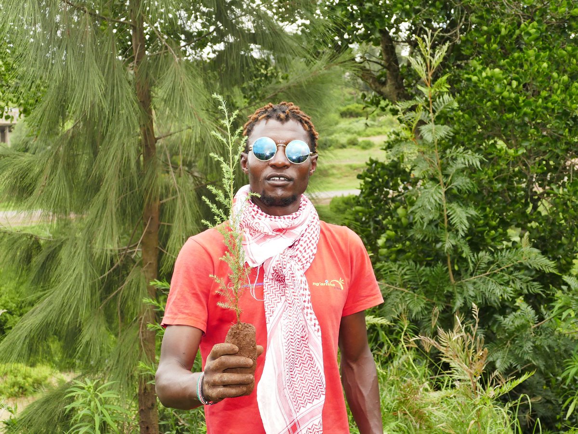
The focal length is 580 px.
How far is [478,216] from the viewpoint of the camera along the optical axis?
3490 millimetres

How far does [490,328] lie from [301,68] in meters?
2.01

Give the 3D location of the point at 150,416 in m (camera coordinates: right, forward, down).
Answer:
(-0.81, 3.42, 1.17)

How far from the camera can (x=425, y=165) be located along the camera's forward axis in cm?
338

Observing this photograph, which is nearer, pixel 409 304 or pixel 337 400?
pixel 337 400

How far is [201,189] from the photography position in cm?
371

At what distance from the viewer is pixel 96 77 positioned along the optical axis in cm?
288

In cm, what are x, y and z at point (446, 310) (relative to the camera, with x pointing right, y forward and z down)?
(95, 354, 57)

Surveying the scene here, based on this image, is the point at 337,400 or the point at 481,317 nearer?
the point at 337,400

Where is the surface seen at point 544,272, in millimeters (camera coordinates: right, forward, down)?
(1641, 3758, 358)

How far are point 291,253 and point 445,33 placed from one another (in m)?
3.20

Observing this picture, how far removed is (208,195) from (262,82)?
2.75 ft

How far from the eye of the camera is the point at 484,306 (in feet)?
11.6

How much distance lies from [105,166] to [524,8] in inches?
110

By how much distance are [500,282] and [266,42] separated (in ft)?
6.57

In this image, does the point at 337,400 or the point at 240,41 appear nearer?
the point at 337,400

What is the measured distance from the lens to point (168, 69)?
3.15 metres

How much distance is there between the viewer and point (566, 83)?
3.43 m

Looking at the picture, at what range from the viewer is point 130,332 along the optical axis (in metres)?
3.35

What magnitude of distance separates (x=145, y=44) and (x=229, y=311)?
2546mm

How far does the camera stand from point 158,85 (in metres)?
3.29
